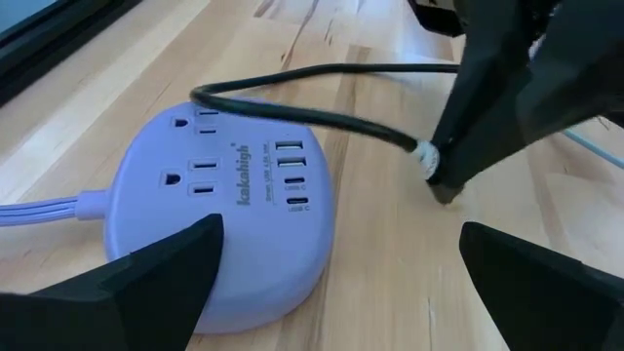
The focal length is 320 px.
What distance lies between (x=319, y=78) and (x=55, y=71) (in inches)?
6.82

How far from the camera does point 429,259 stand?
146 millimetres

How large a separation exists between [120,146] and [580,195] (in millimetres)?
261

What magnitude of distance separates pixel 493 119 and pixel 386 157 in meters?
0.070

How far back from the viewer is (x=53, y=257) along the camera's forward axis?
13.0 cm

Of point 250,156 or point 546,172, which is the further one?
point 546,172

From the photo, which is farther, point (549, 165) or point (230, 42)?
point (230, 42)

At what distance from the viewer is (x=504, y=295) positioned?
8.5 centimetres

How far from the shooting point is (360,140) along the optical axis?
19.1 centimetres

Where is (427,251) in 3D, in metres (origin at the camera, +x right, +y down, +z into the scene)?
(0.054, 0.034, 0.149)

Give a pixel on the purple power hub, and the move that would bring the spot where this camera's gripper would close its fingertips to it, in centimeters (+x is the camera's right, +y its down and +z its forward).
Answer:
[229,219], offset (-4.1, -0.4, 0.6)

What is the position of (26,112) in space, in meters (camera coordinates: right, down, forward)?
(-0.165, -0.038, 0.179)

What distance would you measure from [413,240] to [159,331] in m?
0.116

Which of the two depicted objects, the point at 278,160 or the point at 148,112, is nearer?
the point at 278,160

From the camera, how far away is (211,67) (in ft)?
0.728

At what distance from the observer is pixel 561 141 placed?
209 mm

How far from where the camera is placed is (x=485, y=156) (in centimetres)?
12.6

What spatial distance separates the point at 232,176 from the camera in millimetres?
127
